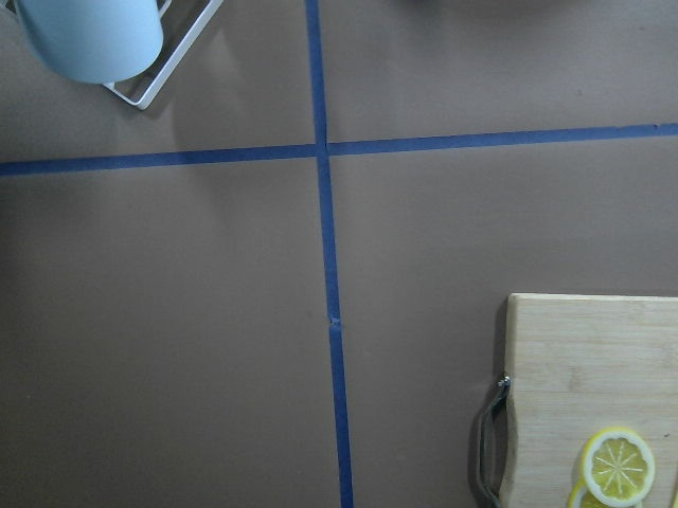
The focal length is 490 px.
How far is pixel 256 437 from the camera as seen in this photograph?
1.284 feet

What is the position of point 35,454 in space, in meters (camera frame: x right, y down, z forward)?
(-0.239, 0.156, 0.385)

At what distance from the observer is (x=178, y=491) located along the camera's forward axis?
0.390 meters

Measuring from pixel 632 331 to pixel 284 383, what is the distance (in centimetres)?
27.6

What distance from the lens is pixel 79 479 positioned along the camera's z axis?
1.269 feet

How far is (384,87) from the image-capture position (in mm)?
388

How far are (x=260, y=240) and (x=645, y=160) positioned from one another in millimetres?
316

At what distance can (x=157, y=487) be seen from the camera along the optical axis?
1.277 ft

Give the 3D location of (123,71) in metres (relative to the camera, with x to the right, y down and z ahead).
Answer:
(-0.145, -0.124, 0.330)

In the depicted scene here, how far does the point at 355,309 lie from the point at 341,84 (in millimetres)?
178

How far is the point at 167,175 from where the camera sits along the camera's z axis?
38.4 cm

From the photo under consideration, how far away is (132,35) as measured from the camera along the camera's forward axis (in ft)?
1.047

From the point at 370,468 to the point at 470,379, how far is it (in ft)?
0.353

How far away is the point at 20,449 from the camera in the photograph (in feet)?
1.262

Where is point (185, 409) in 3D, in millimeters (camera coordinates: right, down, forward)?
(-121, 120, 389)

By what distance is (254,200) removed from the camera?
15.22 inches

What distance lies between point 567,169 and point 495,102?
0.079m

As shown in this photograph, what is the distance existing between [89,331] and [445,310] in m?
0.280
